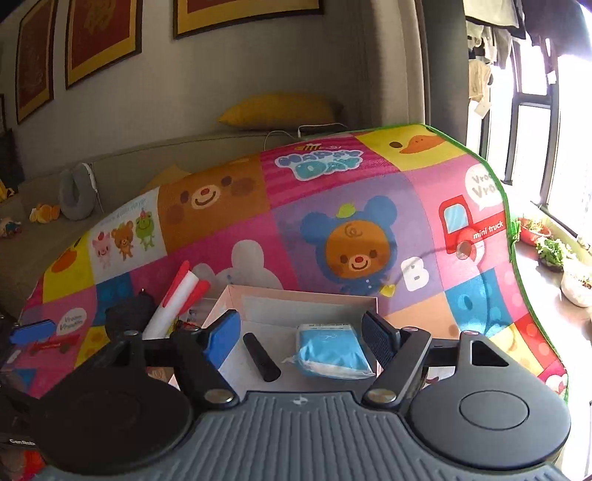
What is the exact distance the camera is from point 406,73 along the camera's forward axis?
443mm

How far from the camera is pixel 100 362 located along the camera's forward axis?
61 mm

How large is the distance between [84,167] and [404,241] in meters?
1.451

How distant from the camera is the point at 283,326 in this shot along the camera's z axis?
379 millimetres

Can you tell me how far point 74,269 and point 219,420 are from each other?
596 millimetres

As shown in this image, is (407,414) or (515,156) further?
(515,156)

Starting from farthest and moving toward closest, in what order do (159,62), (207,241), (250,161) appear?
(159,62) → (250,161) → (207,241)

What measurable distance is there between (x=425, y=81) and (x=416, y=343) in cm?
56.8

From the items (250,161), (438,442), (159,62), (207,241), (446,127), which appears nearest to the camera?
(438,442)

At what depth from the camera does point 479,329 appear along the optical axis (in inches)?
13.19

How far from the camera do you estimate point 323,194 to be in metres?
0.373

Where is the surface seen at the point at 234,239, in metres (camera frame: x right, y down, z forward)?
(-0.094, -0.013, 0.392)

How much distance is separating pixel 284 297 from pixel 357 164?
22.3cm

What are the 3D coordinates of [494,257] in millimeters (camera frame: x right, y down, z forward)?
(305, 14, 355)

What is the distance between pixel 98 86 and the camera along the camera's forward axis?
1060 mm

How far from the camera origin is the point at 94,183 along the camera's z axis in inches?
42.22

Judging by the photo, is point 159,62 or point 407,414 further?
point 159,62

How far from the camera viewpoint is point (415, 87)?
0.451m

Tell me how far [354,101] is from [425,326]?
0.976 meters

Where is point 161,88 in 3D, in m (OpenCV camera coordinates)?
(-0.679, -0.784, 1.059)

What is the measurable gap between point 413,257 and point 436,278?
5.2 cm

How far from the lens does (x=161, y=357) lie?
0.074 metres

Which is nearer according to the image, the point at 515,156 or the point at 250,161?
the point at 250,161
